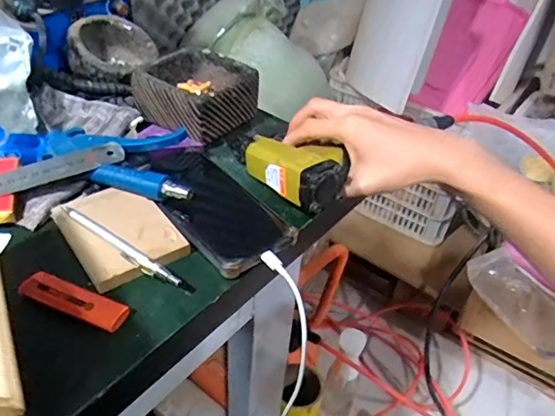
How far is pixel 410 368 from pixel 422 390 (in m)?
0.060

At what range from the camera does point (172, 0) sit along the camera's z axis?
960 millimetres

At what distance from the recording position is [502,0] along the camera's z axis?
1205mm

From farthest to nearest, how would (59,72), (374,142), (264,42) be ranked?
(264,42), (59,72), (374,142)

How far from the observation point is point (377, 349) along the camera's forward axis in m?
1.260

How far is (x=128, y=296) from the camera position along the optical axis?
1.229ft

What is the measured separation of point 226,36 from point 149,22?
14.7 centimetres

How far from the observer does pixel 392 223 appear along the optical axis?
1.412 m

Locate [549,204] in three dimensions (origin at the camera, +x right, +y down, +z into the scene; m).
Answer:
(0.229, -0.003, 0.416)

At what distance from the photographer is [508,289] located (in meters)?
0.953

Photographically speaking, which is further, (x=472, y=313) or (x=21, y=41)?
(x=472, y=313)

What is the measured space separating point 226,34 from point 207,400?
69.1 cm

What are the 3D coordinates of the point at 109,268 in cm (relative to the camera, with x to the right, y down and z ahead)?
(-13.2, 4.8, 38.8)

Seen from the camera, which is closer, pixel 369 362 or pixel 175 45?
pixel 175 45

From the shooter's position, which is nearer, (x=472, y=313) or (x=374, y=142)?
(x=374, y=142)

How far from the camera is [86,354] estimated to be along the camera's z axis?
13.35 inches

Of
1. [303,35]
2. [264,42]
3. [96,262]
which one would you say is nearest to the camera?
[96,262]

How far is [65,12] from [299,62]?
438 millimetres

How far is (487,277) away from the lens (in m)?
0.965

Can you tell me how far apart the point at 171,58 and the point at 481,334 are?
82.3 cm

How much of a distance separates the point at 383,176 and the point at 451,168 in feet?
0.189

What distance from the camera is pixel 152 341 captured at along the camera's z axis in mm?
351

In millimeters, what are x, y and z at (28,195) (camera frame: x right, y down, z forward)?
(-224, -11, 445)
